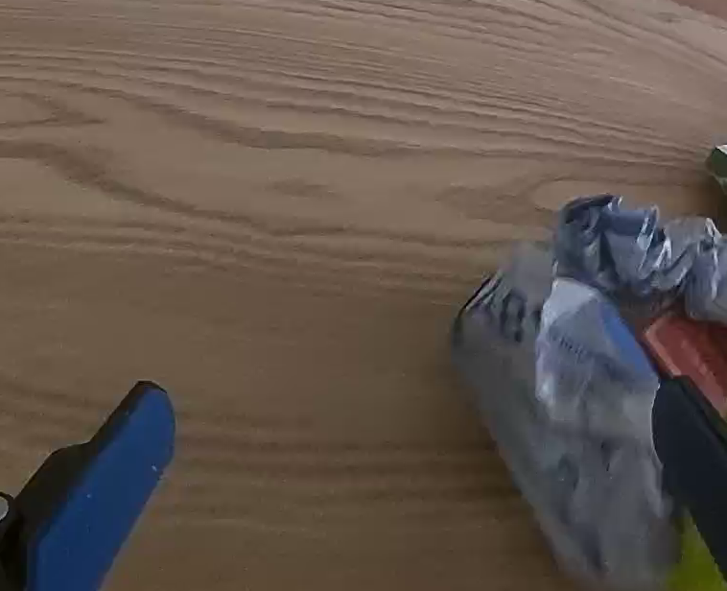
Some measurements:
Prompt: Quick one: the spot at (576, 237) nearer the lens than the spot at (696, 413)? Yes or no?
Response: no

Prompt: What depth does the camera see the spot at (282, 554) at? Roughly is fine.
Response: approximately 15 cm

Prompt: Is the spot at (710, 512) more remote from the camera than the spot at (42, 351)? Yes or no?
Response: no

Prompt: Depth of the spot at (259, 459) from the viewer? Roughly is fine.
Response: approximately 16 cm

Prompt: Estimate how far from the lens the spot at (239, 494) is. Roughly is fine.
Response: approximately 16 cm

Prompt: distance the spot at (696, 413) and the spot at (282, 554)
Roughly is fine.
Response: approximately 11 cm

